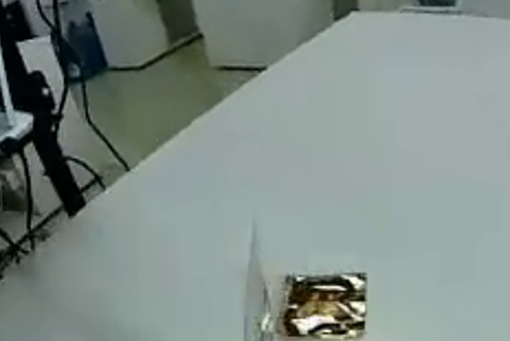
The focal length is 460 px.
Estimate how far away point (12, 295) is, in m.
0.42
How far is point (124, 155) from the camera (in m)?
2.28
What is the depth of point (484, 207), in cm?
37.9
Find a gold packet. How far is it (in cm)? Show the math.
Location: (322, 304)
Edges: (284, 305), (366, 305)
Size in the image = 366 - 284 = 82 px
Actual size ~ 6.0 cm
Depth = focal length * actual size / size in the image = 460 * 6.0 / 82 = 33.7 cm
